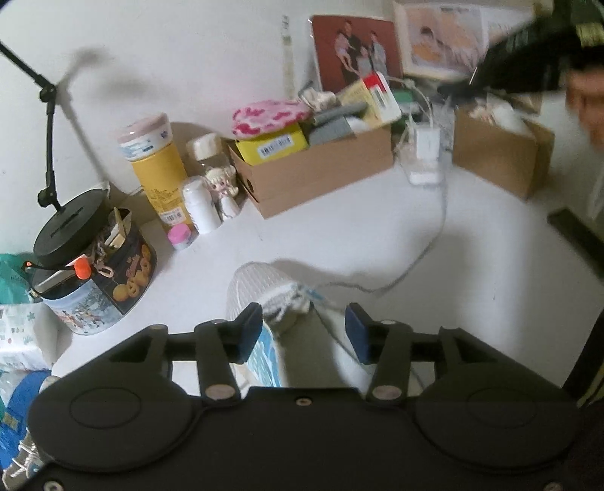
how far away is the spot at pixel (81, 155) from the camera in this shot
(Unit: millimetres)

398 mm

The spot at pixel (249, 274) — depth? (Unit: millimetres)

306 mm

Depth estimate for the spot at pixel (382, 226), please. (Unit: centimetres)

41.7 cm

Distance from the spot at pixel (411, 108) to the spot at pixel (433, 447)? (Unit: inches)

26.5 in

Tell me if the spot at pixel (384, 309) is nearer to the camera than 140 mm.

No

